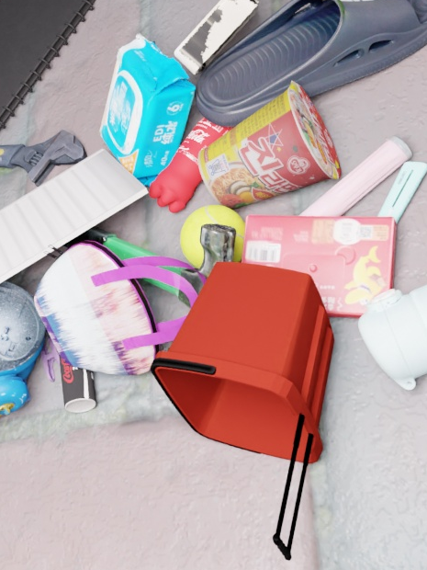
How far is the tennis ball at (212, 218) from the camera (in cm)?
81.0
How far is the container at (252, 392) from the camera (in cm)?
67.3
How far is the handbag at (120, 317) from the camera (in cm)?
77.1
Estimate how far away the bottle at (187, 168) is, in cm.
88.3
